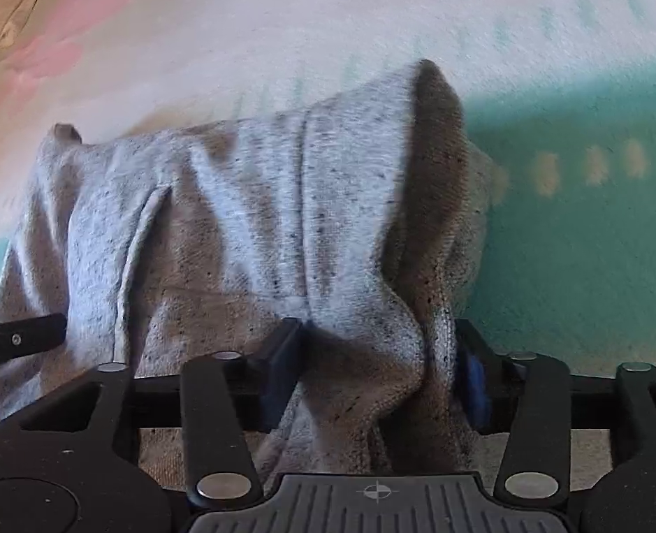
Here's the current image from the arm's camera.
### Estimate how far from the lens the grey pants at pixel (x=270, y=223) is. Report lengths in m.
0.16 metres

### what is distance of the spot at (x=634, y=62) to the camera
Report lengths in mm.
184 millimetres

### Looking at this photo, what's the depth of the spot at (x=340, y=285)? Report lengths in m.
0.14 metres

